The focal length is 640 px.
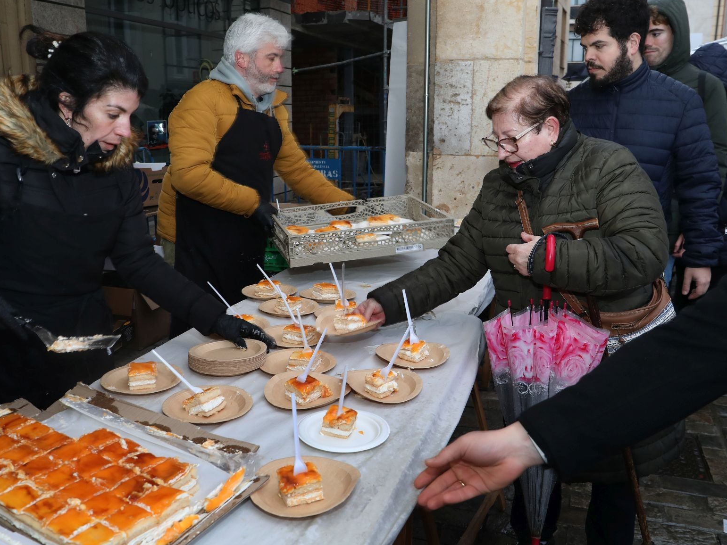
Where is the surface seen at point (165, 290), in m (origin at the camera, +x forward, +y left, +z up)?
(2.54, 0.79, -0.07)

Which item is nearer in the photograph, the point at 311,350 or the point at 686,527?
the point at 311,350

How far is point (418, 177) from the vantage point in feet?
19.5

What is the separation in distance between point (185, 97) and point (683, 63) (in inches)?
114

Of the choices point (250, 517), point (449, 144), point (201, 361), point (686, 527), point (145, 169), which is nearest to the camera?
point (250, 517)

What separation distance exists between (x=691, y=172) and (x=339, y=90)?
1801 centimetres

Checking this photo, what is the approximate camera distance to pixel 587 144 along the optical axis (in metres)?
2.55

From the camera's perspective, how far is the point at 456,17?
5.45 m

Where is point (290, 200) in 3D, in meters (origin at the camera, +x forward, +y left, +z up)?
(11.03, 1.25, 1.24)

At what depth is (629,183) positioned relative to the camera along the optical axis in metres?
2.42

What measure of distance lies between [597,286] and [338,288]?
4.20ft

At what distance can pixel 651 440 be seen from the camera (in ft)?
7.90

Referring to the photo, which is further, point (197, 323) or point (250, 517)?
point (197, 323)

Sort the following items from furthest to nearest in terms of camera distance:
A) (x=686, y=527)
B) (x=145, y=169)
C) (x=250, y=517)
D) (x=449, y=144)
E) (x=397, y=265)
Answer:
(x=145, y=169) > (x=449, y=144) > (x=397, y=265) > (x=686, y=527) > (x=250, y=517)

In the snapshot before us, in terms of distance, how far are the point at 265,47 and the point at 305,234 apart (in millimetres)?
1155

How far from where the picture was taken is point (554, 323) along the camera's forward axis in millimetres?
2320

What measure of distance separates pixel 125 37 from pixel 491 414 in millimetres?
7351

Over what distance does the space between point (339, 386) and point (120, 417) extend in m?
0.71

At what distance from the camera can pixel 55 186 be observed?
2266 millimetres

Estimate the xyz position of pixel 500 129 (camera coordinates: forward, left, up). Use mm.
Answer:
(2567, -539, 565)

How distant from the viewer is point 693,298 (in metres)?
3.79

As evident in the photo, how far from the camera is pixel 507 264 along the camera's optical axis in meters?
2.64

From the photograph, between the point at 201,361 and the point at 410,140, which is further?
the point at 410,140
